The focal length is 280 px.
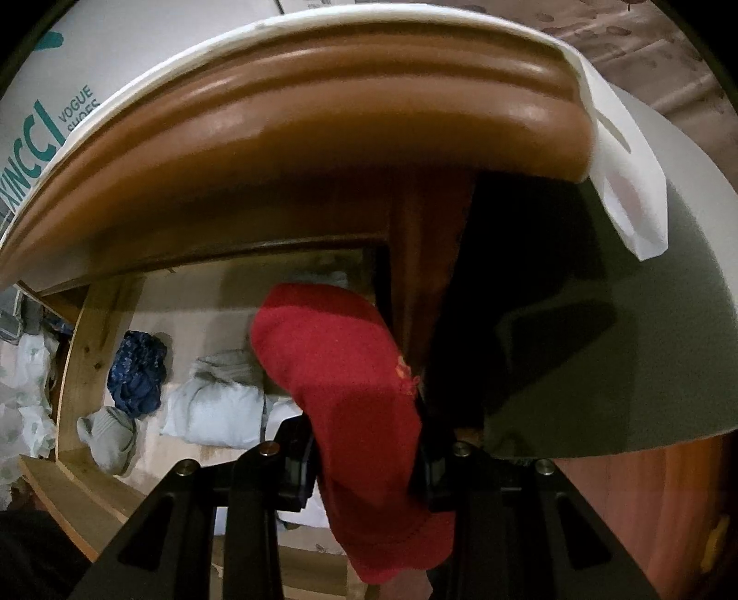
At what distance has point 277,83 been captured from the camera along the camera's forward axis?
0.03 meters

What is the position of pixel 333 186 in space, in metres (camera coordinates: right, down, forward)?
(-0.010, -0.044, 0.087)

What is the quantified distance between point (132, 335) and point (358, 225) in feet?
0.96

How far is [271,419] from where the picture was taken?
0.20 metres

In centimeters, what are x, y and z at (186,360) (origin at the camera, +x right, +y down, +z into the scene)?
(-18.8, 4.4, 25.4)

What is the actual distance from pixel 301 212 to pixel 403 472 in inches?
3.87

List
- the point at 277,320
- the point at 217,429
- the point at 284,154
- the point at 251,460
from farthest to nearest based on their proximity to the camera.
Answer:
the point at 217,429
the point at 277,320
the point at 251,460
the point at 284,154

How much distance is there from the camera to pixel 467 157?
0.04 meters

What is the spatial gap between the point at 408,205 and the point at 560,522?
0.354ft

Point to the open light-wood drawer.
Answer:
(88, 351)

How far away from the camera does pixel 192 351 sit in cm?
25.8

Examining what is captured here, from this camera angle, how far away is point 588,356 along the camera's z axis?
0.14 metres

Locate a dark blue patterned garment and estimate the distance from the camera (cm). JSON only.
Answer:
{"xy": [139, 369], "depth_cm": 22.8}

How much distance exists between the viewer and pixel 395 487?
8.1 cm

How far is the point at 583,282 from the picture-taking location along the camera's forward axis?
143 mm

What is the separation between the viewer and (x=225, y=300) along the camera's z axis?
10.99 inches

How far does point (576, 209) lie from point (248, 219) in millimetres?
200

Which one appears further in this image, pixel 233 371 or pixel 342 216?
pixel 233 371
